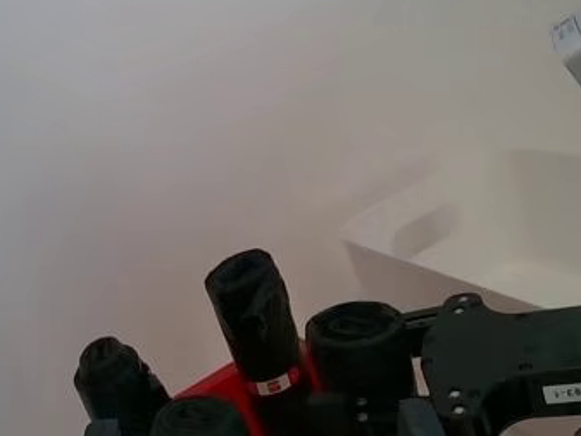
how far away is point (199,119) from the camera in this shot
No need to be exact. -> Somewhere near 21 in.
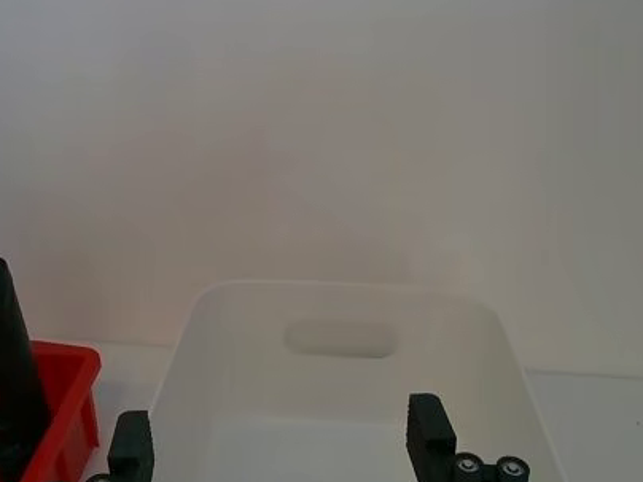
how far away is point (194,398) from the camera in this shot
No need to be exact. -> Somewhere near 16 in.
